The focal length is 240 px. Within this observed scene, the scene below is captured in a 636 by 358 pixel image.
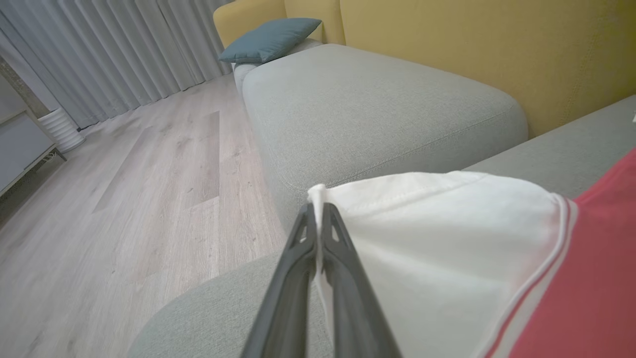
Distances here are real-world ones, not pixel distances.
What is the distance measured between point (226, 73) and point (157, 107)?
37.49 inches

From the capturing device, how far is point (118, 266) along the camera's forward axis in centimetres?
90.1

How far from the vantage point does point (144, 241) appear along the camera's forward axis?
0.979 metres

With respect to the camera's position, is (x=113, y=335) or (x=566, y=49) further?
(x=113, y=335)

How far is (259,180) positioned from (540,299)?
1.028 metres

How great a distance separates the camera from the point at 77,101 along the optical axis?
2.775 m

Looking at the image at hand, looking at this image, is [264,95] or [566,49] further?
[264,95]

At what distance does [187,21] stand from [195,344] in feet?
11.568

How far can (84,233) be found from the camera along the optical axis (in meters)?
1.136

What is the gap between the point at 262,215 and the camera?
0.924 meters

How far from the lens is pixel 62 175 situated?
72.50 inches

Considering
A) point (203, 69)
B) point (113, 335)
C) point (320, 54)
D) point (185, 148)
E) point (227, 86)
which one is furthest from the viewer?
point (203, 69)

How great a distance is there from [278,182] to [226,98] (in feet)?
6.937

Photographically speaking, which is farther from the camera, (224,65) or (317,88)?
(224,65)

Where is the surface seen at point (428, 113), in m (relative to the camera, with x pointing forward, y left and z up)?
(0.494, -0.226, 0.156)

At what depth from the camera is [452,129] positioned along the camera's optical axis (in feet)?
1.532

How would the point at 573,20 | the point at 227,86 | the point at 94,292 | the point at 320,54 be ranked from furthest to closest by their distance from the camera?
1. the point at 227,86
2. the point at 320,54
3. the point at 94,292
4. the point at 573,20

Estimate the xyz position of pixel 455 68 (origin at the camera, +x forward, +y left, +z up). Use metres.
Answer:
(0.674, -0.390, 0.342)

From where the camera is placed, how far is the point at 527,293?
0.570ft

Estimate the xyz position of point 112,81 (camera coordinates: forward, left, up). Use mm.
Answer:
(2768, 2425, 1278)

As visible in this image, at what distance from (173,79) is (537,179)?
3666mm

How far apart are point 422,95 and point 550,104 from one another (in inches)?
10.54

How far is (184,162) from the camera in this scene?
1441 mm
